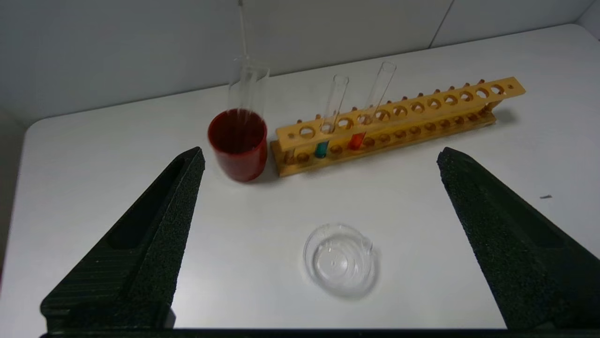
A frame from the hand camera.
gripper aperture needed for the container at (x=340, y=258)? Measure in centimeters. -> Close to 11.2 centimeters.
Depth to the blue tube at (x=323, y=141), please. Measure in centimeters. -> About 43.1 centimeters from the camera.
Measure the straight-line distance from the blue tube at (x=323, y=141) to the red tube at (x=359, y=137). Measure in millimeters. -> Best guess: 79 millimeters.
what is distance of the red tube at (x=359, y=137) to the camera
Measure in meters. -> Approximately 0.481 meters.
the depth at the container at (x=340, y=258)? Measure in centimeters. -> Estimated at 43.0 centimeters.
